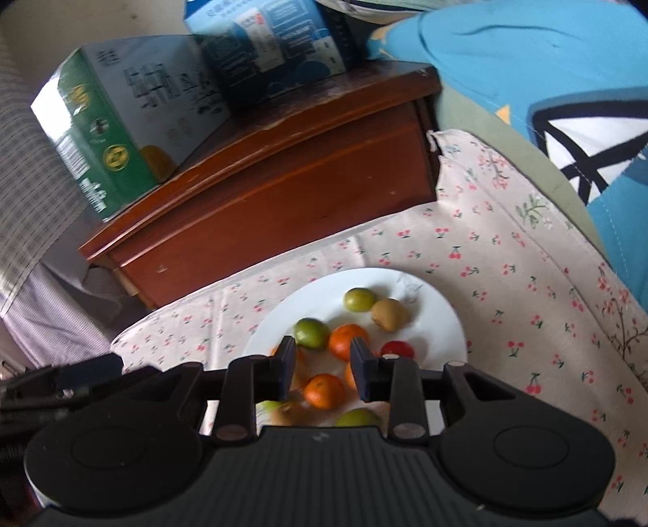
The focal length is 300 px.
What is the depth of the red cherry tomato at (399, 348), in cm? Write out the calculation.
Actual span ≈ 2.6 cm
Opposite edges: (381, 347), (414, 350)
Span in the image = √((414 − 381)² + (350 − 347)²) = 33 px
Depth = focal length × actual span ÷ span in the image = 300 × 2.6 ÷ 33 = 23.6 cm
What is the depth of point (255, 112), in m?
0.391
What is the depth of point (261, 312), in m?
0.341
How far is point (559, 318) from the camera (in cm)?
17.9
